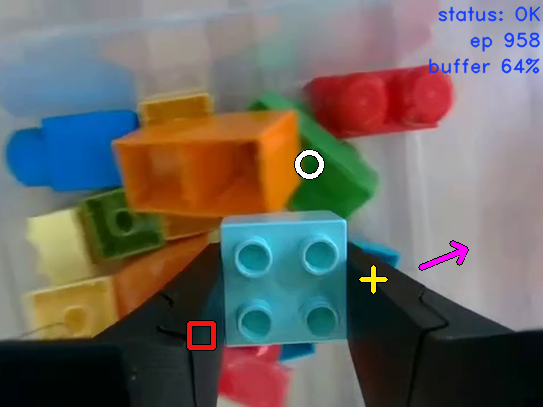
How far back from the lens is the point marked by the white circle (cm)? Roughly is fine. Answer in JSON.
{"answer_cm": 16}
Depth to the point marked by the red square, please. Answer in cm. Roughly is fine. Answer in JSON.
{"answer_cm": 7}
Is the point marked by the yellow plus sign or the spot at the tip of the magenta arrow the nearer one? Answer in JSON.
{"answer": "point marked by the yellow plus sign"}
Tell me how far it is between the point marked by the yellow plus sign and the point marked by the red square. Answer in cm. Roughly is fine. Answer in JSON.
{"answer_cm": 4}
